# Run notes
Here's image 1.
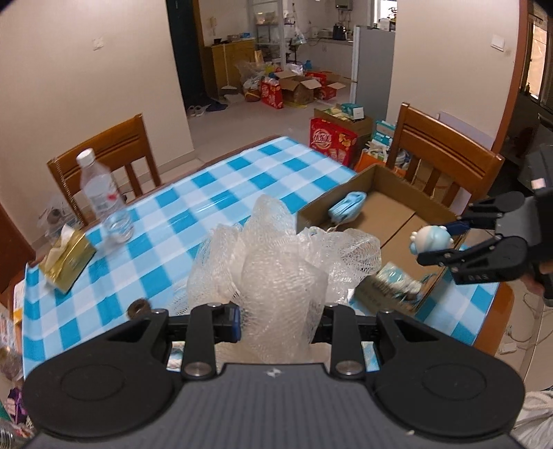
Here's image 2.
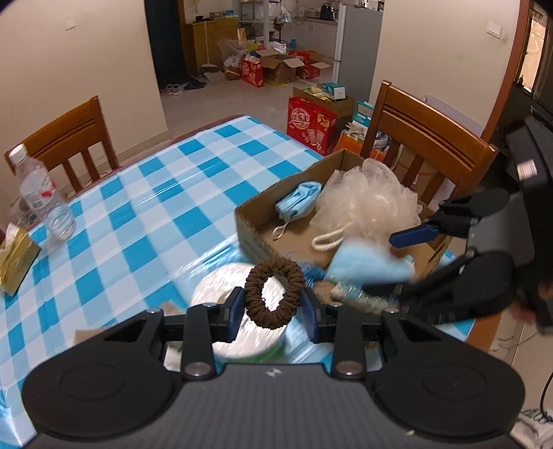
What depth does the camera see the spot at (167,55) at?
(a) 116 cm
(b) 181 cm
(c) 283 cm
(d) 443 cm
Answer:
(c) 283 cm
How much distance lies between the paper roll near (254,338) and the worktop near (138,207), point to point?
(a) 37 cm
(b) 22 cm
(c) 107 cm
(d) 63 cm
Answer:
(a) 37 cm
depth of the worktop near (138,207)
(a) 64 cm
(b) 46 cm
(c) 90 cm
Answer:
(b) 46 cm
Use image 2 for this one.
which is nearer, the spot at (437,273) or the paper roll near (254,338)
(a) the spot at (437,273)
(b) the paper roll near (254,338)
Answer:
(a) the spot at (437,273)
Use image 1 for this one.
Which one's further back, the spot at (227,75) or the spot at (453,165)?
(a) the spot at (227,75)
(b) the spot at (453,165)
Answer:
(a) the spot at (227,75)
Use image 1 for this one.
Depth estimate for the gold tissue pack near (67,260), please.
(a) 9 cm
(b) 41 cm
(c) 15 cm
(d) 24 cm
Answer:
(b) 41 cm
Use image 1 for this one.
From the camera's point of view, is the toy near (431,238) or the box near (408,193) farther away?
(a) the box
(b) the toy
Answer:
(a) the box
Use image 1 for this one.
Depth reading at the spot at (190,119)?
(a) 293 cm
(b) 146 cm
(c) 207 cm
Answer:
(a) 293 cm
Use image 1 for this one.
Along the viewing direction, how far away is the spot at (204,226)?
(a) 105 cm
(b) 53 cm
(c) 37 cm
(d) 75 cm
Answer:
(b) 53 cm
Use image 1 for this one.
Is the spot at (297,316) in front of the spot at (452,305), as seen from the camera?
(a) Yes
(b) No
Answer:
(a) Yes
